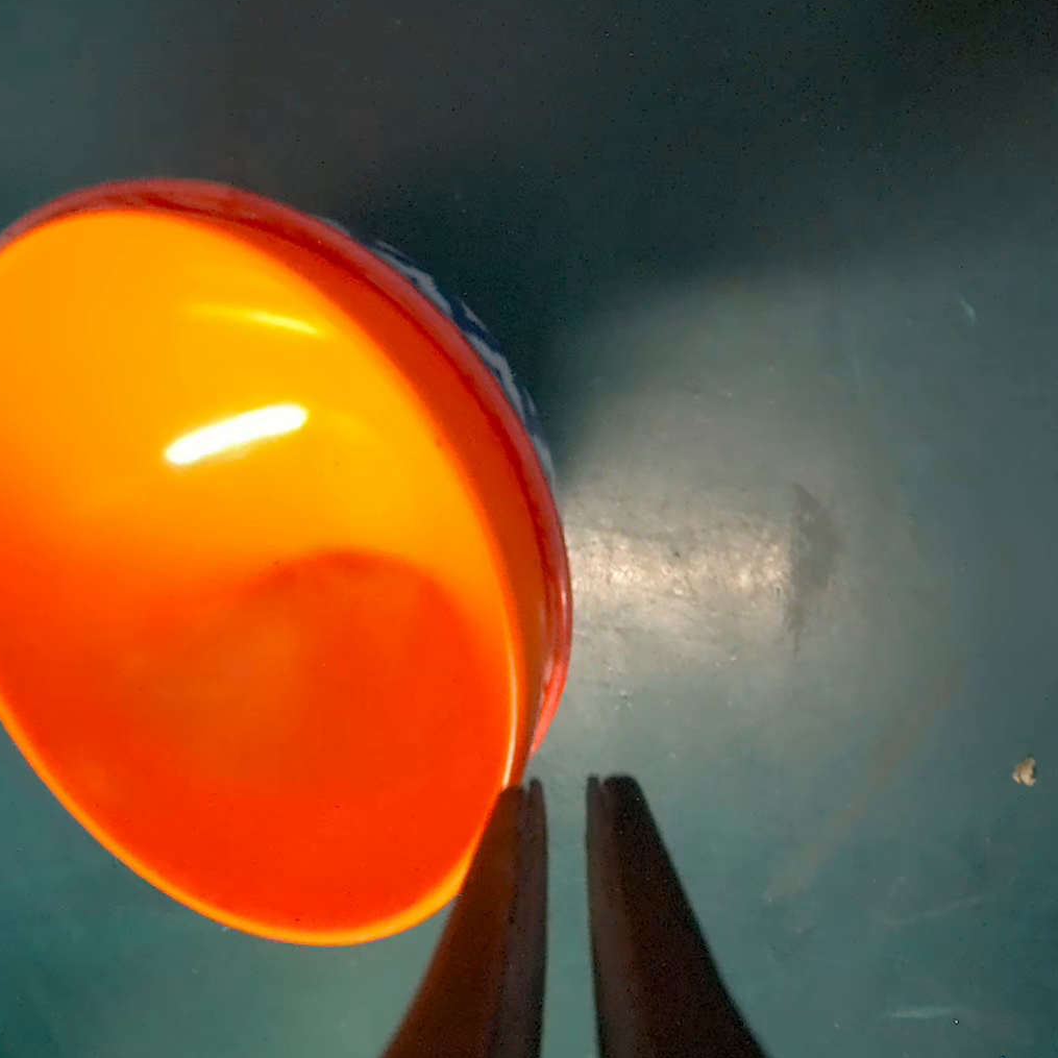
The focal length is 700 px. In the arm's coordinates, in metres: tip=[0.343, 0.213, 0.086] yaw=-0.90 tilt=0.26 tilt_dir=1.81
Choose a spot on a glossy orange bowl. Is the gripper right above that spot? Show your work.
Glossy orange bowl: at (241, 509)
Going straight down, the gripper lands at: (648, 554)
Offset right in the image ≈ -0.078 m
Offset up in the image ≈ 0.020 m
Image right, in the arm's axes = (cos(yaw), sin(yaw)) = (cos(-0.90), sin(-0.90)) = (0.622, -0.783)
Image up, in the arm's axes = (-sin(yaw), cos(yaw)) = (0.783, 0.622)
Move = offset right × image right + offset up × image up = -0.078 × (0.622, -0.783) + 0.020 × (0.783, 0.622) = (-0.033, 0.074) m
Goal = tip + move = (0.343, 0.213) + (-0.033, 0.074) = (0.310, 0.287) m
Distance to move = √((-0.033)² + 0.074²) = 0.081 m
Lined up (within 0.02 m)? 0.081 ≥ 0.02, so no
